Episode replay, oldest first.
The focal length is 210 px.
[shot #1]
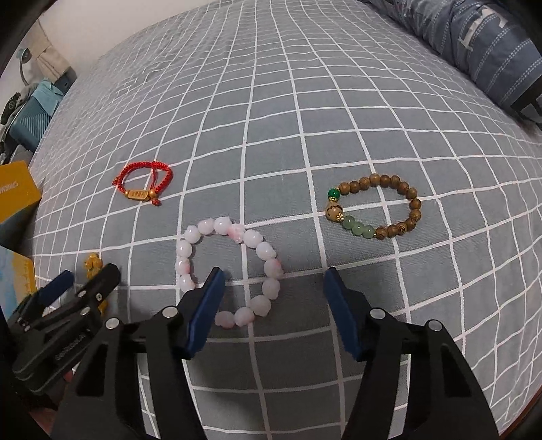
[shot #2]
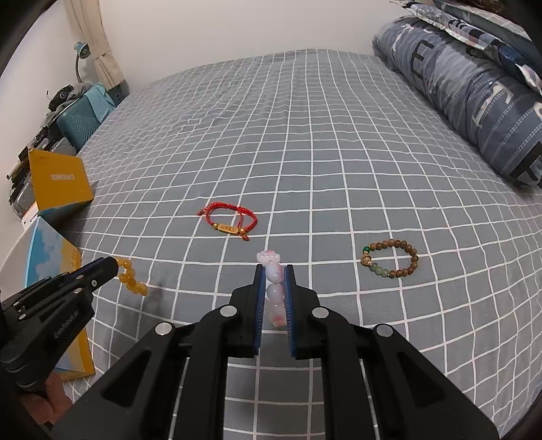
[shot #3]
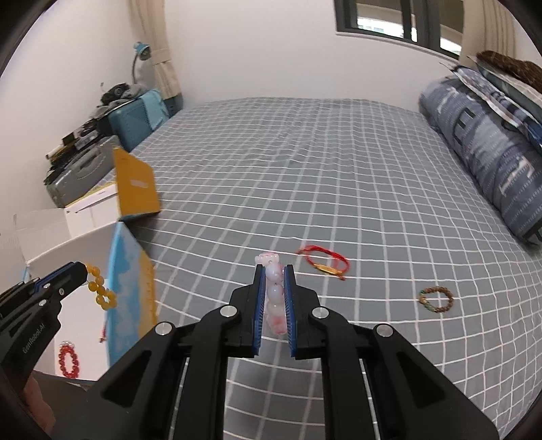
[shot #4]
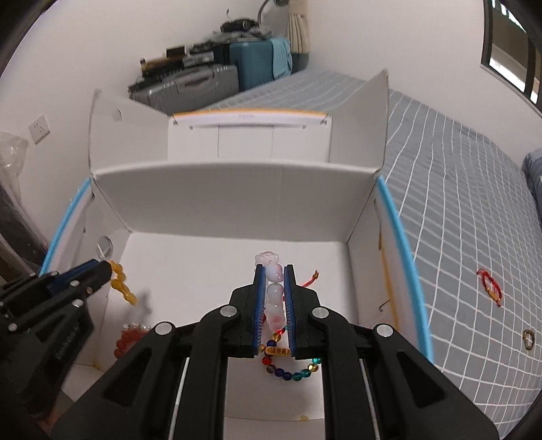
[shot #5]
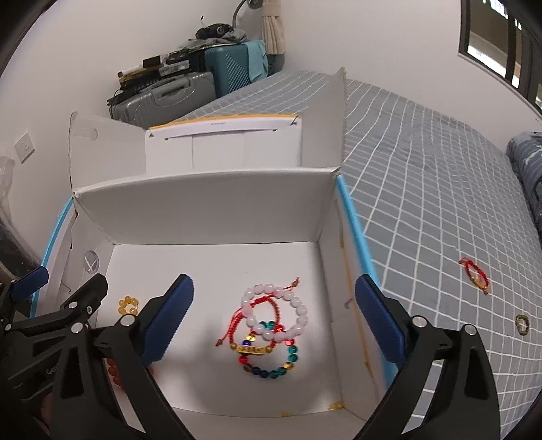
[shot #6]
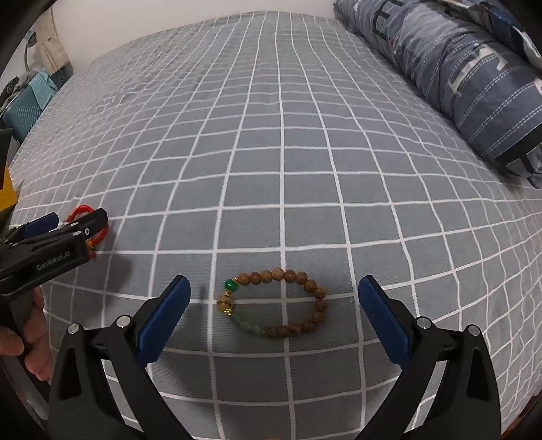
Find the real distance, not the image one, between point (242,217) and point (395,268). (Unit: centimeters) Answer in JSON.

{"value_cm": 12.6}

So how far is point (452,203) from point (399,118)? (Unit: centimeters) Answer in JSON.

{"value_cm": 16.8}

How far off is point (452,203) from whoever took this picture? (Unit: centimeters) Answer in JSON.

{"value_cm": 16.3}

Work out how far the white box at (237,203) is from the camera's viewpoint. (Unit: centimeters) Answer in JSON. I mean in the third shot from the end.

{"value_cm": 21.9}

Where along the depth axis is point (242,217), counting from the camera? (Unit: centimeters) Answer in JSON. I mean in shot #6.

{"value_cm": 16.2}

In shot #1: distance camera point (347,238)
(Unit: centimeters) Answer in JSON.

{"value_cm": 12.7}

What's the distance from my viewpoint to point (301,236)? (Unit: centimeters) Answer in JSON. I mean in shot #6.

{"value_cm": 15.3}

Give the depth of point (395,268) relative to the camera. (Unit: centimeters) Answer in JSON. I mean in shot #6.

{"value_cm": 13.8}

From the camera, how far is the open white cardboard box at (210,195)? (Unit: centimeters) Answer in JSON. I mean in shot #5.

{"value_cm": 20.6}

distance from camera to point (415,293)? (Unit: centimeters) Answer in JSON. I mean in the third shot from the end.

{"value_cm": 11.0}

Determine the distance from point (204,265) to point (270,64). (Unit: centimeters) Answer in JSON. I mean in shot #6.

{"value_cm": 42.4}

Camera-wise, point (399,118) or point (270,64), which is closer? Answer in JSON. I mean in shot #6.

{"value": "point (399,118)"}

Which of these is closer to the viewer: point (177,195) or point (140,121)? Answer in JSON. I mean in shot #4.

{"value": "point (177,195)"}

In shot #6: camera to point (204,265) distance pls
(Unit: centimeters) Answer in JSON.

{"value_cm": 14.1}

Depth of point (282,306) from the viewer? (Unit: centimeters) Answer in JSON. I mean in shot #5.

{"value_cm": 22.5}

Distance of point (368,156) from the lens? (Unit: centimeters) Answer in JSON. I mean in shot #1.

{"value_cm": 14.9}

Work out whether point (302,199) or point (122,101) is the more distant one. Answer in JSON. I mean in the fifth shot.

{"value": "point (122,101)"}

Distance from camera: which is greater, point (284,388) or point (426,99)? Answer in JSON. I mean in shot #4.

{"value": "point (426,99)"}

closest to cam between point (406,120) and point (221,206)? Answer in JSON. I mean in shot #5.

{"value": "point (221,206)"}

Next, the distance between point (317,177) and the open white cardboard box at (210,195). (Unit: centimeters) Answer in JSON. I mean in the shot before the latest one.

{"value_cm": 10.9}

